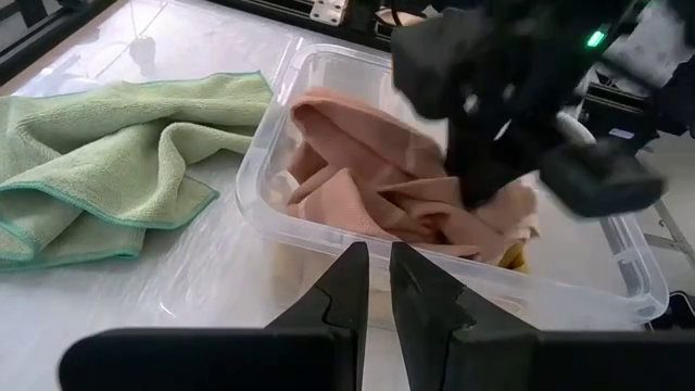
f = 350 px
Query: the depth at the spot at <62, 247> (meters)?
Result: 0.271m
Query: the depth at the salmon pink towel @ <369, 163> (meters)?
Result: 0.236m
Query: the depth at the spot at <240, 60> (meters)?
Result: 0.506m
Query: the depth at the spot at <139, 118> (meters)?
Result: 0.331m
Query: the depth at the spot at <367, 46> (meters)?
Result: 0.602m
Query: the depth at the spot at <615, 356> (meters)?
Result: 0.035m
